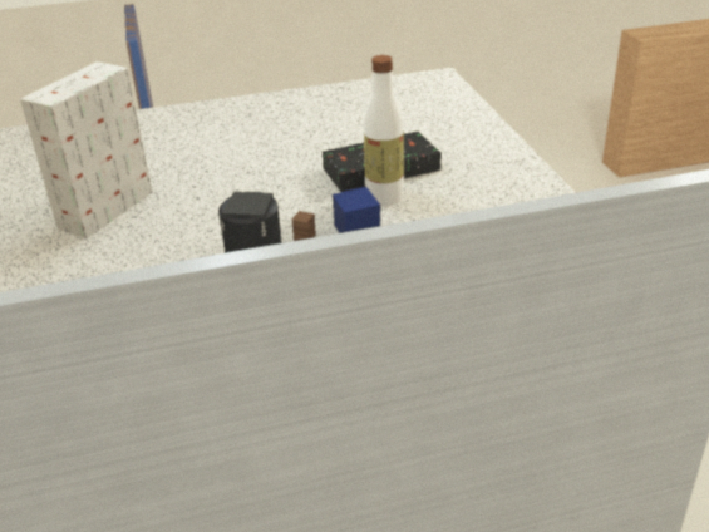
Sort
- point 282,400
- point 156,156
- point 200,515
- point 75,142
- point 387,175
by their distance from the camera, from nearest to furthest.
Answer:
point 282,400
point 200,515
point 75,142
point 387,175
point 156,156

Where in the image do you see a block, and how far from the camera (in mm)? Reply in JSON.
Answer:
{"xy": [304, 226], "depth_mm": 1149}

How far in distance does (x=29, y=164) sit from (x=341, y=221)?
0.619 meters

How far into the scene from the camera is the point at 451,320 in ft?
2.678

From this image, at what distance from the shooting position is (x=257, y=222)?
3.142 feet

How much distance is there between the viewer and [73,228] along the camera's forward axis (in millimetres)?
1201

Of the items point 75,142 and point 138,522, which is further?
point 75,142

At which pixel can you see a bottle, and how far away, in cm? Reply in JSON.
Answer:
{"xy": [383, 136], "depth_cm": 117.3}

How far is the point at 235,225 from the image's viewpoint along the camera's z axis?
95.8 cm

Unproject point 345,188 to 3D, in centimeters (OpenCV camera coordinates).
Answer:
(-1.4, -12.5, 127.7)

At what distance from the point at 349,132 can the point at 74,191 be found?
52.1 centimetres

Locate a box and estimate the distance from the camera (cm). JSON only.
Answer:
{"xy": [88, 147], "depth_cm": 115.1}

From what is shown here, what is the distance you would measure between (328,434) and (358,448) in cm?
4.5

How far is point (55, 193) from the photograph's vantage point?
3.853 ft

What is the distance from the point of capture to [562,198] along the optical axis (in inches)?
30.73

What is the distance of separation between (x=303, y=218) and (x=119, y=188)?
30.6 centimetres

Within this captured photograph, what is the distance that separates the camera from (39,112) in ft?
3.577

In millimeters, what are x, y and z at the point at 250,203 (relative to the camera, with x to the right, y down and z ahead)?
(-128, -77, 974)

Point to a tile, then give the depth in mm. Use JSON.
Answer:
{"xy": [247, 205], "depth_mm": 971}

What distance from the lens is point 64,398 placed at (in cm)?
74.7

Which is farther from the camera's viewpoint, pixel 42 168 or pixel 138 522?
pixel 42 168
